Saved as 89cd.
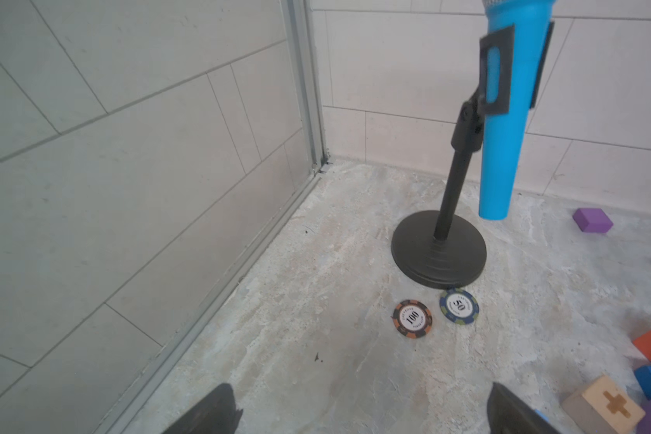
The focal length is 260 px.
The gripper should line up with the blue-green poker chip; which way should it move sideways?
right
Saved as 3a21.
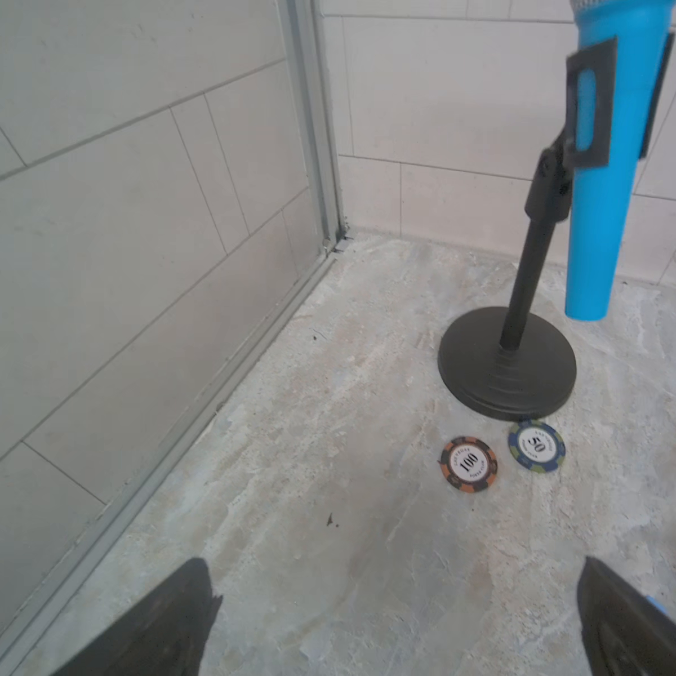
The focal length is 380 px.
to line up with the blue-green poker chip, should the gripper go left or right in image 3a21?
right
